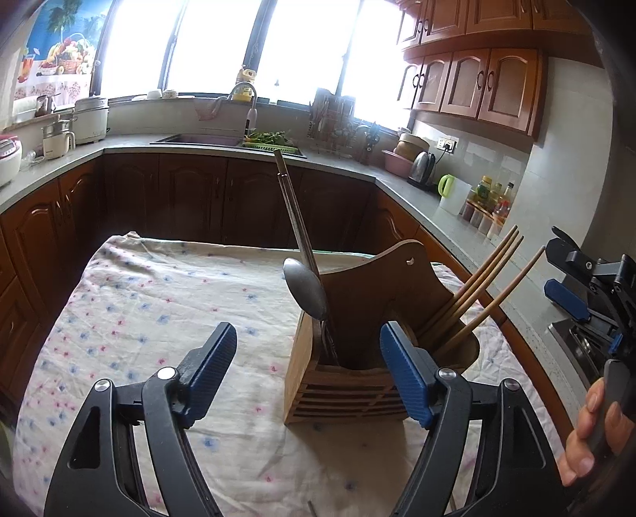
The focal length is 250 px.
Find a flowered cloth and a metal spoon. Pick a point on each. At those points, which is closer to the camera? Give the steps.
Flowered cloth: at (139, 317), depth ≈ 26.0 cm
Metal spoon: at (305, 291), depth ≈ 11.5 cm
Depths: 11.5 < 26.0
Answer: metal spoon
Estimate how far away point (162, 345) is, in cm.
24.1
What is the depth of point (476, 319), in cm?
16.6
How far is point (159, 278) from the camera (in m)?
0.327
